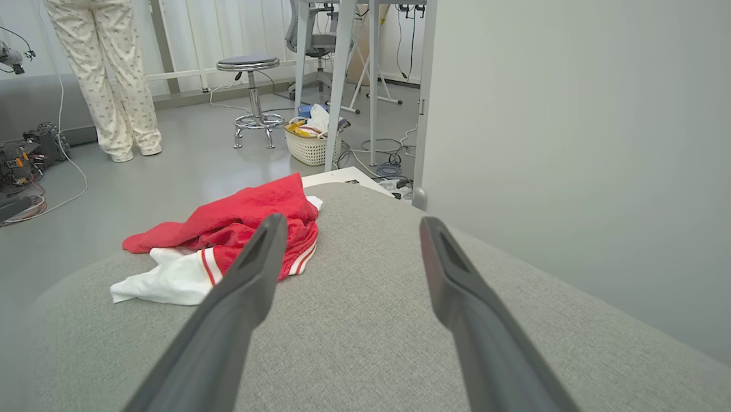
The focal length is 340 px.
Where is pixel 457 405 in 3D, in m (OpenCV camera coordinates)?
(0.065, 0.142, 0.248)

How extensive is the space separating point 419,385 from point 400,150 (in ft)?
5.084

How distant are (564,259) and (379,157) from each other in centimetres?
115.0

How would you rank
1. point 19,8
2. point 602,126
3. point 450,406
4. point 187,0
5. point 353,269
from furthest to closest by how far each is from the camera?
point 187,0, point 19,8, point 602,126, point 353,269, point 450,406

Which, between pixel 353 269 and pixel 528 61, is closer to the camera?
pixel 353 269

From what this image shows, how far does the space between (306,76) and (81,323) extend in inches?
112.42

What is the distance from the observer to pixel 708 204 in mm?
415

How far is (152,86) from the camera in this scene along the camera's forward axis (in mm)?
2492

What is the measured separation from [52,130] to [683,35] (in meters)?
2.270

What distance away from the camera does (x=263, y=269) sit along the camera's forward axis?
0.087 meters

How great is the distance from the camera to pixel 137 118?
1588 mm

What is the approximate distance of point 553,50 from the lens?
0.490 metres

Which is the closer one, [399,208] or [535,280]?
[535,280]

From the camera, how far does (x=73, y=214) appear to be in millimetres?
1218

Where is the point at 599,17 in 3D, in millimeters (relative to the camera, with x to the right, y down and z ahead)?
(300, -242, 432)

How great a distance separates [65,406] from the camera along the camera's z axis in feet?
0.833

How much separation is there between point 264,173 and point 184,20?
1927 mm

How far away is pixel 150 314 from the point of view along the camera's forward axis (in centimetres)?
32.6

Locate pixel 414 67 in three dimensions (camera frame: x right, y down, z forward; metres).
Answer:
(0.398, -1.145, 2.762)

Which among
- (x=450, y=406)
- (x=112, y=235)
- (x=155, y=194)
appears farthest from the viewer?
(x=155, y=194)

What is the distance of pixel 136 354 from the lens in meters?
0.288

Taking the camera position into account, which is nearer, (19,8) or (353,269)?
(353,269)

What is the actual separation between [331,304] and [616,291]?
0.464 m
